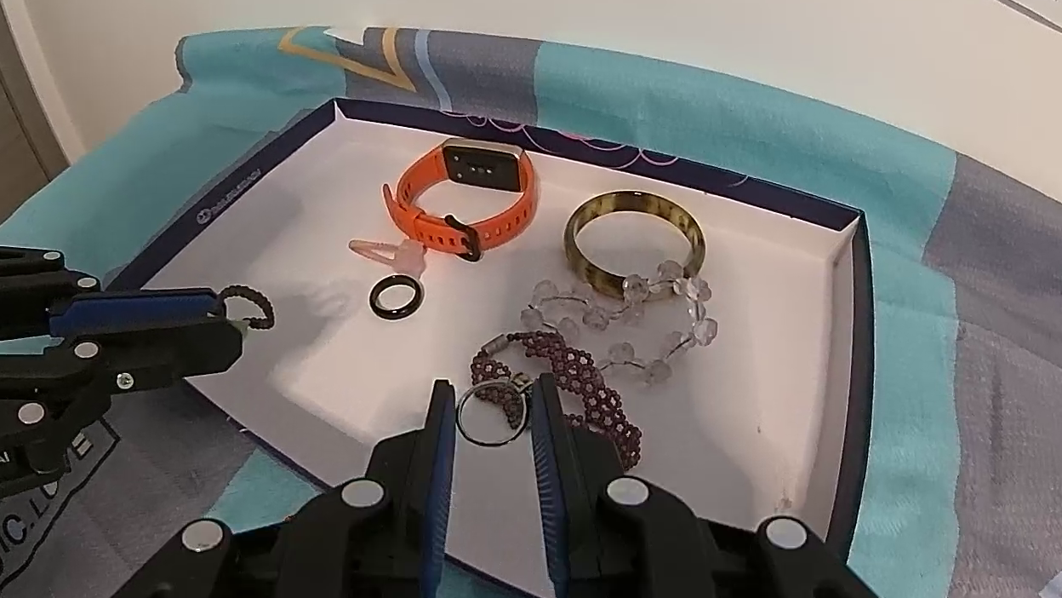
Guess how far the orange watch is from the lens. 25.7 cm
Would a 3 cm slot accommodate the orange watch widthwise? No
